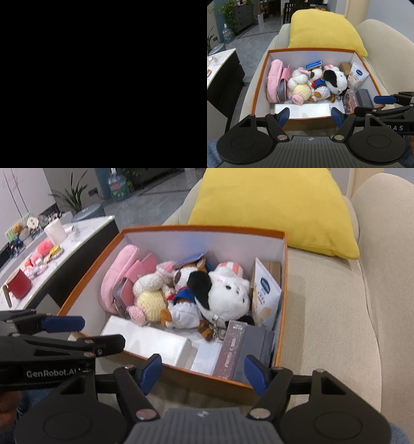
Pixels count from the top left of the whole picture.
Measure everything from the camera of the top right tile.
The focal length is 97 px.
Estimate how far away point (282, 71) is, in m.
0.269
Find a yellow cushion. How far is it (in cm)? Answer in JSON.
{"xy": [323, 32], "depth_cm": 43.7}
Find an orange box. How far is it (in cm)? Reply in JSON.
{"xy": [258, 84], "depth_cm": 19.5}
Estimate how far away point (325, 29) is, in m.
0.440
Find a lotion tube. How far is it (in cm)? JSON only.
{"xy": [357, 77], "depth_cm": 26.8}
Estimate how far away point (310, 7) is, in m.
2.021
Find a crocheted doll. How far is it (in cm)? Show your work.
Pixel: (300, 85)
Endpoints: (293, 102), (309, 71)
Apparent size = sqrt((309 - 293)**2 + (102 - 71)**2) = 35 px
Real size ~ 9.1 cm
Depth = focal length * real size / apparent size = 97 * 9.1 / 35 = 25.2 cm
